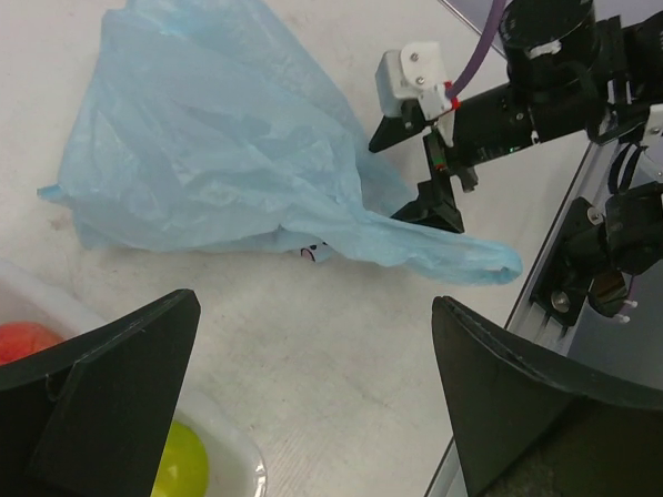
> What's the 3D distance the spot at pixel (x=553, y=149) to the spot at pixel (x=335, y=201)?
49.1 cm
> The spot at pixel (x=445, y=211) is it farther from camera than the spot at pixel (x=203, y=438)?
yep
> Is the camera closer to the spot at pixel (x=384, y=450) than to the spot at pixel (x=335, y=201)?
nope
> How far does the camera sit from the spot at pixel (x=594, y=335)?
57.4 cm
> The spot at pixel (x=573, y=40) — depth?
27.1 cm
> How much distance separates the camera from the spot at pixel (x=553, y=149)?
66.4 cm
